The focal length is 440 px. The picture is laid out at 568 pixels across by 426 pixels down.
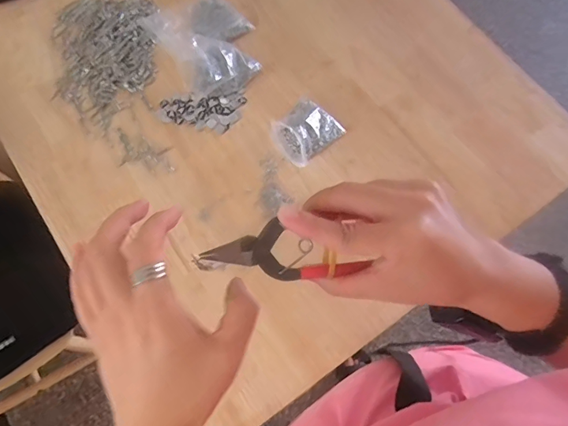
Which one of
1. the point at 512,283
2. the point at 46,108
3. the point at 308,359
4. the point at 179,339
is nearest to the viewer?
the point at 179,339

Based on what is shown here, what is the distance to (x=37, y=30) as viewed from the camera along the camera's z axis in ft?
2.485

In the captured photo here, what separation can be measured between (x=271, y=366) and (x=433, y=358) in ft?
0.651

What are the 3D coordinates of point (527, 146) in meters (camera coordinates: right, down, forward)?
(0.394, -0.107, 0.715)

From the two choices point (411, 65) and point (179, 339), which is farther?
point (411, 65)

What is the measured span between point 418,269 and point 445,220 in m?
0.035

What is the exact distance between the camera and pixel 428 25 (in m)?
0.820

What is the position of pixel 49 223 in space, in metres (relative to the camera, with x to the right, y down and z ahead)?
(-0.339, 0.015, 0.639)

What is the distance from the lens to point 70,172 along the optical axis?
2.182 feet

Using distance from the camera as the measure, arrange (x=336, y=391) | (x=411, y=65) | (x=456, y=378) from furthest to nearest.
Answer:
1. (x=411, y=65)
2. (x=336, y=391)
3. (x=456, y=378)

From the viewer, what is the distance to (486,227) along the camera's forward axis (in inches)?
26.43

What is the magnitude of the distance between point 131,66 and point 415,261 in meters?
0.635

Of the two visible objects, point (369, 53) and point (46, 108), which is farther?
point (369, 53)

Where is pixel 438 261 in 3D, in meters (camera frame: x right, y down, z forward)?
(0.094, 0.029, 0.270)

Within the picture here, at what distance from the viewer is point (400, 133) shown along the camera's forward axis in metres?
0.714

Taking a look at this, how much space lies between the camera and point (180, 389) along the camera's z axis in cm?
24.9

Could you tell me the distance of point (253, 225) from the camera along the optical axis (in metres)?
0.651

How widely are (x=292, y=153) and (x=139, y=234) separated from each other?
0.436 meters

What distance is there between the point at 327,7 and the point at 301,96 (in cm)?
22.6

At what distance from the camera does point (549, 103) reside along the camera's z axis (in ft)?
2.405

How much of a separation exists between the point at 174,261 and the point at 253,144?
0.730 feet

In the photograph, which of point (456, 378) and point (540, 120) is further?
point (540, 120)

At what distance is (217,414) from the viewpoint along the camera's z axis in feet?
1.779
